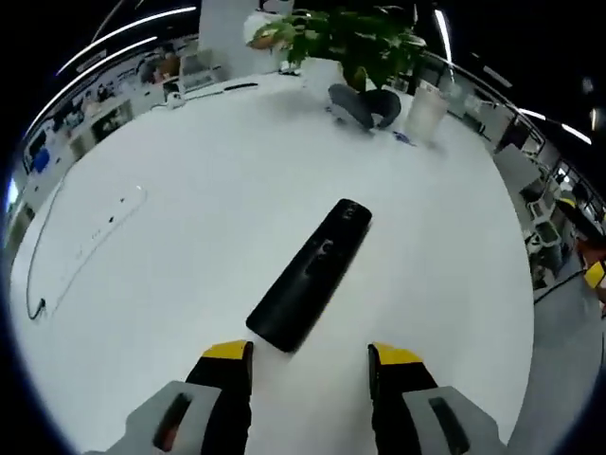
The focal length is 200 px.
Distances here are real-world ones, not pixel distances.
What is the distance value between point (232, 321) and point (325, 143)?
0.918ft

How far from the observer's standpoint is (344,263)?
0.547 feet

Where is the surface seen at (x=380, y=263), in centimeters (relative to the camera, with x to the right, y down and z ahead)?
(6.3, 2.0, 18.2)

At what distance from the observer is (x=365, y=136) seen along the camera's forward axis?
33.3cm

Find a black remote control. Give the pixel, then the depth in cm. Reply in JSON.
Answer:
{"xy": [311, 275], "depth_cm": 15.3}

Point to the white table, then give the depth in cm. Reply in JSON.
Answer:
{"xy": [171, 237], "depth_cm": 16.3}

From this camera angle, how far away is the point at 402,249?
195 mm

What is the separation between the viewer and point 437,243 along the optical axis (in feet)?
0.690

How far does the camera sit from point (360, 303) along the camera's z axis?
0.157 m

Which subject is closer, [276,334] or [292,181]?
[276,334]

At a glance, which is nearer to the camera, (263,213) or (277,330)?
(277,330)

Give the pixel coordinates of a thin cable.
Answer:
(29, 268)

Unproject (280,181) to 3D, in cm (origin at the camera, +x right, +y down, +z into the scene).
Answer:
(-3.8, -7.2, 22.5)

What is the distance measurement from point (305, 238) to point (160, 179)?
219mm

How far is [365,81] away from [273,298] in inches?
17.58

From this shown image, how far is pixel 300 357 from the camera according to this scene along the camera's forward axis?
127 mm

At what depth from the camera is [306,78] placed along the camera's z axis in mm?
411

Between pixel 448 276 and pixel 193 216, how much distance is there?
28.3cm

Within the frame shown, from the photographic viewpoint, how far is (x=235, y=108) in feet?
1.167

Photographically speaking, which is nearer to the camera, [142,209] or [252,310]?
[252,310]
